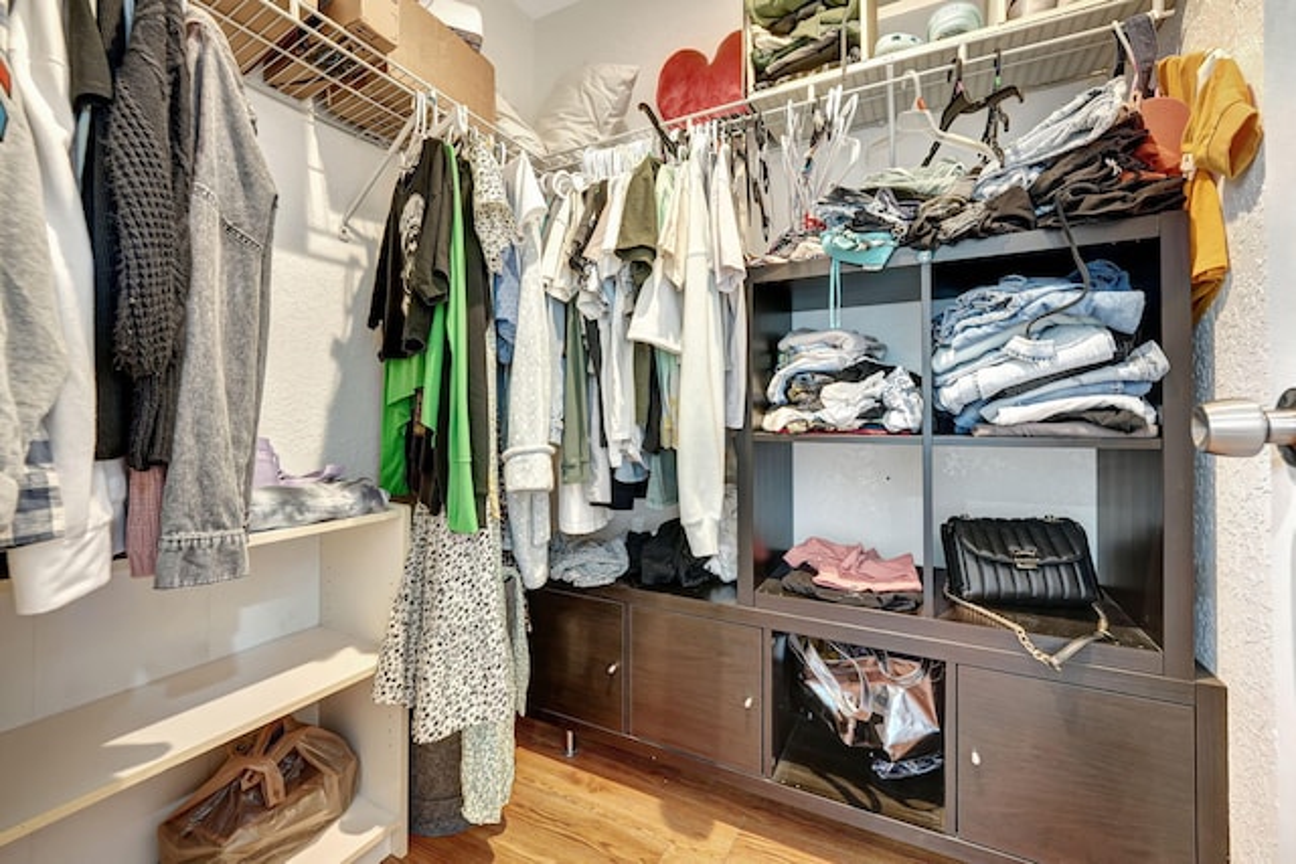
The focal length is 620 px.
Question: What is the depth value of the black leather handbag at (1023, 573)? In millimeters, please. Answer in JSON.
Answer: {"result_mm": 926}

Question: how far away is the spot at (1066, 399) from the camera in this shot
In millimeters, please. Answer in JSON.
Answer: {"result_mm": 844}

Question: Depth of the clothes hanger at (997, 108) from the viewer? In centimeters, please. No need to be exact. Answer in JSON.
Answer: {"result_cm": 95}

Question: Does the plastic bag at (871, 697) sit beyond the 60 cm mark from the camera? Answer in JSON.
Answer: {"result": true}

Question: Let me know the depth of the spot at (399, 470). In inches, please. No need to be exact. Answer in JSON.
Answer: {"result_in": 38}

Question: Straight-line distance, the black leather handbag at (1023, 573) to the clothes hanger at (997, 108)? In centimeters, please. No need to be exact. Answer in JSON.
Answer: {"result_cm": 71}

